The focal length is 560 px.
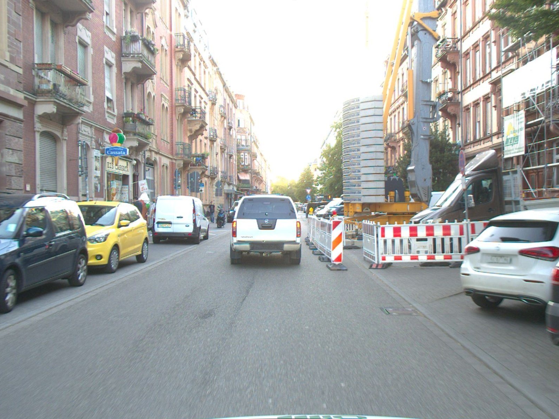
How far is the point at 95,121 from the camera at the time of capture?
74.5 ft

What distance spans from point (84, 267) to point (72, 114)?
34.2ft

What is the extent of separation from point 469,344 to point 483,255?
182 cm

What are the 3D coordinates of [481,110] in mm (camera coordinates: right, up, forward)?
(12765, 5973, 35243)

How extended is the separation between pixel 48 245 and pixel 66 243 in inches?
29.7

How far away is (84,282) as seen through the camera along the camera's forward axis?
1057 cm

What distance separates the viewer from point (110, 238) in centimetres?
1236

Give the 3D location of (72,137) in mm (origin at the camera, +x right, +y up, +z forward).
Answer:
(-7401, 2464, 20305)

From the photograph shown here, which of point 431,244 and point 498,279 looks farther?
point 431,244

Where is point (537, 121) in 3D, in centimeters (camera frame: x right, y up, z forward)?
(1196, 388, 2587)

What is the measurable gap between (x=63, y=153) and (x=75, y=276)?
10.4 m

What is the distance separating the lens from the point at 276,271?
533 inches

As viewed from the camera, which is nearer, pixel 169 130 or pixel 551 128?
pixel 551 128

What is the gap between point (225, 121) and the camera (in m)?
70.5

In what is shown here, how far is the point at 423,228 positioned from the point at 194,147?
112ft

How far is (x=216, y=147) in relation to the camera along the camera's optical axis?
6171 cm

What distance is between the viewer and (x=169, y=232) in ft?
70.6

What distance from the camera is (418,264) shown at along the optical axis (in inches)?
566

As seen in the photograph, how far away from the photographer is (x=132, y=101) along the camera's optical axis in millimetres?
28843

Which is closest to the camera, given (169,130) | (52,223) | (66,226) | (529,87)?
(52,223)

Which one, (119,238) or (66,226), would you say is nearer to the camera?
(66,226)

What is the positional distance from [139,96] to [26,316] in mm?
23297

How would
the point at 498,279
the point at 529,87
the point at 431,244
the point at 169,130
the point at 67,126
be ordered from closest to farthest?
1. the point at 498,279
2. the point at 431,244
3. the point at 67,126
4. the point at 529,87
5. the point at 169,130
